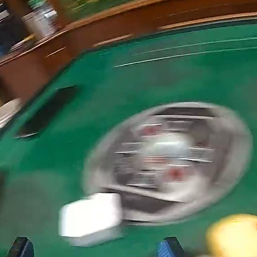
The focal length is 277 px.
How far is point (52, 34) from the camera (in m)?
1.489
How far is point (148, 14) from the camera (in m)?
1.153
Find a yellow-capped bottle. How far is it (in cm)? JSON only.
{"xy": [241, 241], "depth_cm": 15.8}
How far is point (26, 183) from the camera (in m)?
0.394
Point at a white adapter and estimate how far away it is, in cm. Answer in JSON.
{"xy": [91, 219], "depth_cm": 25.0}
